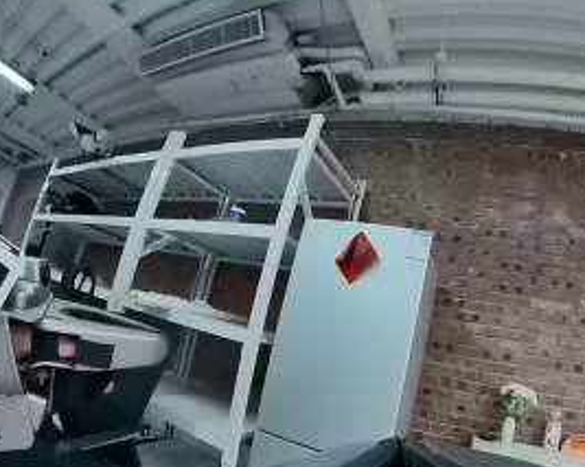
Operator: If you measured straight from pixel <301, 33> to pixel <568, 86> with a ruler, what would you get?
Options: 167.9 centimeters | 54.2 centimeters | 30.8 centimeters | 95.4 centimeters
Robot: 167.9 centimeters
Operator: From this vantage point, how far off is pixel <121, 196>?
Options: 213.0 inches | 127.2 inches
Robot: 127.2 inches
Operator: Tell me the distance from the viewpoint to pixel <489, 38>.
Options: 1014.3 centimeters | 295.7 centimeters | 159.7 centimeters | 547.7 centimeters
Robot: 159.7 centimeters
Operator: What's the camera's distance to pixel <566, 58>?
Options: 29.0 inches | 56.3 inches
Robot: 56.3 inches
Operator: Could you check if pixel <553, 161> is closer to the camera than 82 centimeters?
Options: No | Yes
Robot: No
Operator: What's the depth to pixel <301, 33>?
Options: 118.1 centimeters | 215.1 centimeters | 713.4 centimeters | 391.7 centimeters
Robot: 215.1 centimeters
